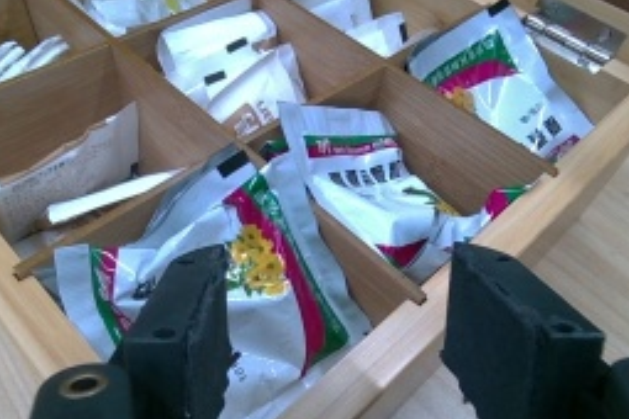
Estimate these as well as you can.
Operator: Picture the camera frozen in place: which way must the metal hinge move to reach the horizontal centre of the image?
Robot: left
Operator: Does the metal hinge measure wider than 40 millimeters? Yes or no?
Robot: No
